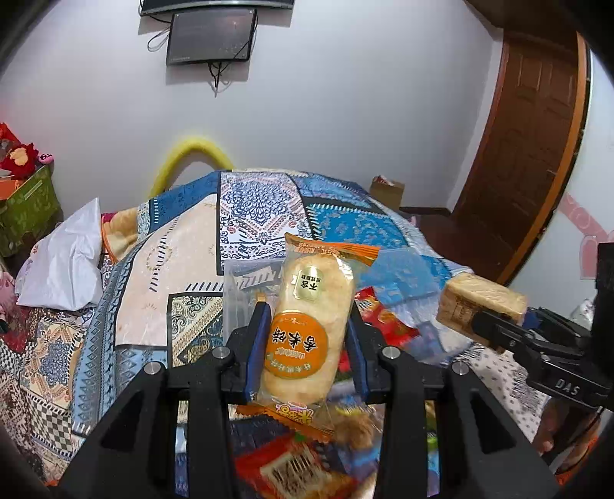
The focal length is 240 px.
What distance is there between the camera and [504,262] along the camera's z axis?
4.592ft

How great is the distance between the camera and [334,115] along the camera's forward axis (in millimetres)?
1174

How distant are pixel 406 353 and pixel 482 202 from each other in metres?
2.127

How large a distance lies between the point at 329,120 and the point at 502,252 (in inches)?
64.65

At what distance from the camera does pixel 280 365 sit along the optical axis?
0.300ft

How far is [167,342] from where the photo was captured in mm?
248

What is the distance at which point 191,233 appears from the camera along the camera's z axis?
1.226 feet

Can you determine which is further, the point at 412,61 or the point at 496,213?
the point at 496,213

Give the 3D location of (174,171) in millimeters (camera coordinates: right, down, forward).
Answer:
(-715, -411, 1070)

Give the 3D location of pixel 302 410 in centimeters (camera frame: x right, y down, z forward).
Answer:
(-0.2, 7.3, 8.8)

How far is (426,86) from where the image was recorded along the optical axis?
45.47 inches

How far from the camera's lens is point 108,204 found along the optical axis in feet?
3.335

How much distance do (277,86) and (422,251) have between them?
1.042 meters

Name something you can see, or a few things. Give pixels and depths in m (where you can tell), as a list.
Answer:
- green box [27,207]
- bread [479,303]: 0.133 m
- white bag [65,264]
- brown door [529,146]
- rice cracker packet [311,329]: 0.097 m

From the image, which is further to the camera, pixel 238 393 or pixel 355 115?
pixel 355 115

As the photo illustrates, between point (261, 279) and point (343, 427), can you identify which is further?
point (261, 279)

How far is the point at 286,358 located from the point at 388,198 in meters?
1.327

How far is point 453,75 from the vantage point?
111.4 cm
